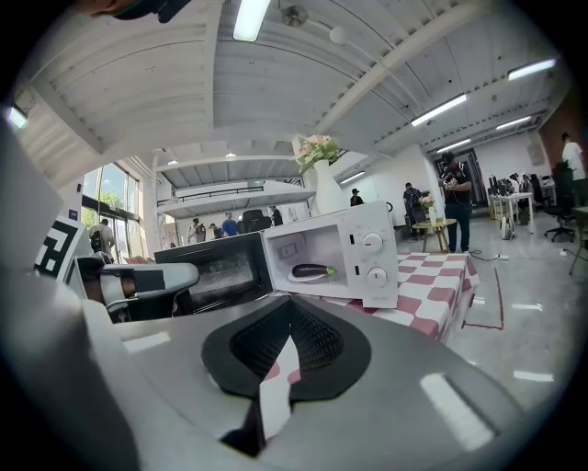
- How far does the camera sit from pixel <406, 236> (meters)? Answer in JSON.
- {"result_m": 3.16}
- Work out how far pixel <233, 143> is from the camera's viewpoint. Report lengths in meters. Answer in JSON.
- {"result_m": 2.91}
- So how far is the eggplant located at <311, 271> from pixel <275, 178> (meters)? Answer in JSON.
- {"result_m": 1.92}
